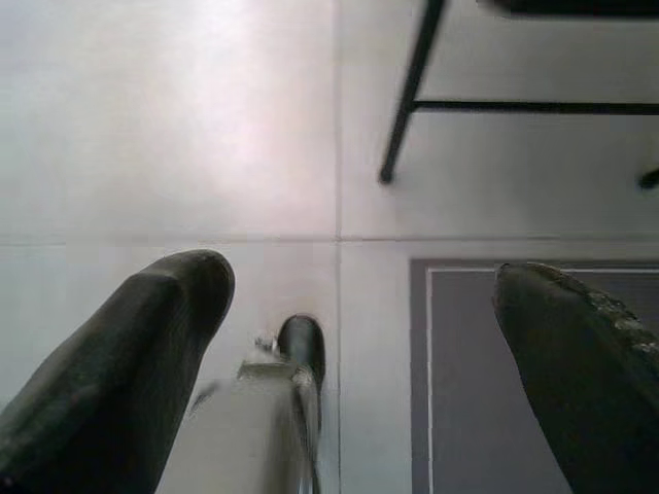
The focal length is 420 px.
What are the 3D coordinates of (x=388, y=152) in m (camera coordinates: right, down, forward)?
(0.081, -0.124, 0.578)

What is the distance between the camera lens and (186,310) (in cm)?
7.8

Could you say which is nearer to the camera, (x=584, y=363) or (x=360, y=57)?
(x=584, y=363)

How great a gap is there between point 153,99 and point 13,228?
0.989 ft

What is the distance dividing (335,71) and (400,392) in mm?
501

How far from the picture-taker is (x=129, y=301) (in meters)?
0.070

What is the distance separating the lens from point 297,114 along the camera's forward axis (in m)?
0.649

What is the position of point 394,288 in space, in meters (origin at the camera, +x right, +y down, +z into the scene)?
(0.098, 0.070, 0.628)

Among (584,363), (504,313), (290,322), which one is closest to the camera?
(584,363)

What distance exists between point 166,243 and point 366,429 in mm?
413

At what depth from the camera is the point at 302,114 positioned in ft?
2.128

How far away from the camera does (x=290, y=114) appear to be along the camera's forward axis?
0.649 m

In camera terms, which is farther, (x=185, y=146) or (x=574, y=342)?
(x=185, y=146)

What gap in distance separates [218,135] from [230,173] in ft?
0.207

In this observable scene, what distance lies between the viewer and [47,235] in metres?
0.653

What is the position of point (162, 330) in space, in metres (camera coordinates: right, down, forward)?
(-0.027, 0.014, 0.068)

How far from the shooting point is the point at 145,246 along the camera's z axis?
2.112 feet

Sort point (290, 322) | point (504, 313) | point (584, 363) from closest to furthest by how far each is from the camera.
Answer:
1. point (584, 363)
2. point (504, 313)
3. point (290, 322)

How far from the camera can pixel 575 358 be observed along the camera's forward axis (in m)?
0.072

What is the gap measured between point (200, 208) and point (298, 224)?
154 mm

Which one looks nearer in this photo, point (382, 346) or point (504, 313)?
point (504, 313)

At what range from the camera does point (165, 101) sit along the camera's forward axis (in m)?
0.656
